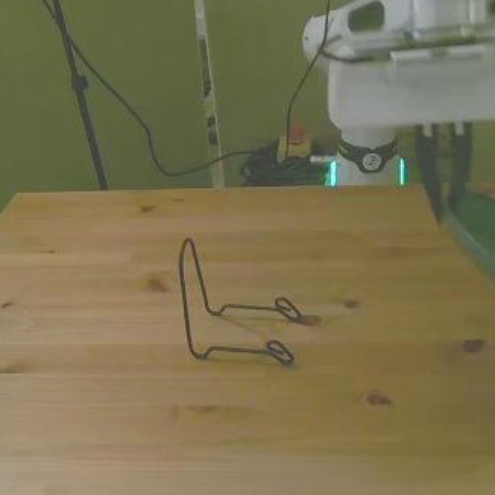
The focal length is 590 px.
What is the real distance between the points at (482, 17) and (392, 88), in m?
0.090
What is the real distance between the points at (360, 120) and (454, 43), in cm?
10.1
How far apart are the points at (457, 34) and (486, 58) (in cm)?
3.3
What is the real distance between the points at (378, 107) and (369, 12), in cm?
8.0
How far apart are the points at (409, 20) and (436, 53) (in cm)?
3.6
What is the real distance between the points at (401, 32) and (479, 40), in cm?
6.4
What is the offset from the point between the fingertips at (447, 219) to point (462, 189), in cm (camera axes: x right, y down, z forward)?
0.7, -2.7, -2.5
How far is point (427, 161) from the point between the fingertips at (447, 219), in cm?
6.3
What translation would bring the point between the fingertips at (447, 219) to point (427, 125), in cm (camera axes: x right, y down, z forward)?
-2.6, -8.4, -3.1
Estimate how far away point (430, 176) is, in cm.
53.6
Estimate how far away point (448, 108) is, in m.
0.504
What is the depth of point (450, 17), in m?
0.456
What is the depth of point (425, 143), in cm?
52.7
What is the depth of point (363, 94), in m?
0.519
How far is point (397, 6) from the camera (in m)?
0.468
